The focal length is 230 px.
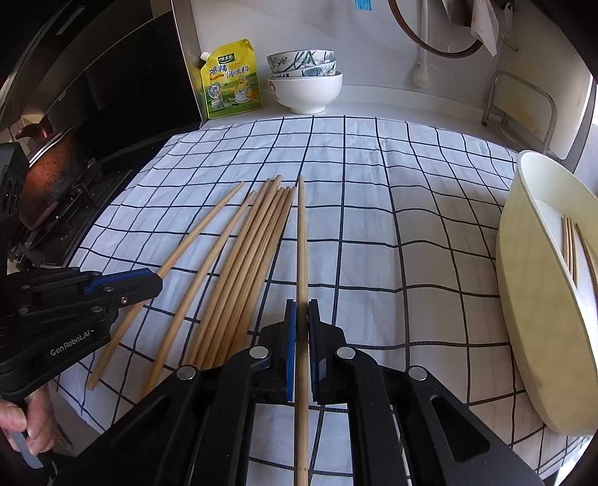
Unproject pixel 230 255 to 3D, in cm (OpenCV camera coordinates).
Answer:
(-5.5, 0.0, 17.5)

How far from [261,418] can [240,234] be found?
5.50 inches

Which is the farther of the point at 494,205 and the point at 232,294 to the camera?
the point at 494,205

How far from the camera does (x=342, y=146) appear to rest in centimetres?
26.9

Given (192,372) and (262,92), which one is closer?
(192,372)

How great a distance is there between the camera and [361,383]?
0.062m

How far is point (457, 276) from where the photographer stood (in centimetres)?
14.2

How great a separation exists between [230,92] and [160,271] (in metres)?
0.425

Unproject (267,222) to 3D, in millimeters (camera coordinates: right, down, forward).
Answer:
(-28, -28, 192)

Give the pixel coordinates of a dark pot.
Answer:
(45, 180)

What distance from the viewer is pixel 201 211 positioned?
21.7cm

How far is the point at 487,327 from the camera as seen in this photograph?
116mm

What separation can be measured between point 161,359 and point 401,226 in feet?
0.693

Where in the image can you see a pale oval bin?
(523, 284)

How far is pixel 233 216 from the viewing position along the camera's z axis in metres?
0.206

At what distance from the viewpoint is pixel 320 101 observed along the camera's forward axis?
0.330m

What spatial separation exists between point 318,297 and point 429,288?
0.077 meters

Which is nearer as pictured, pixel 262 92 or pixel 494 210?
pixel 494 210

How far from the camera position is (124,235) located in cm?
21.2
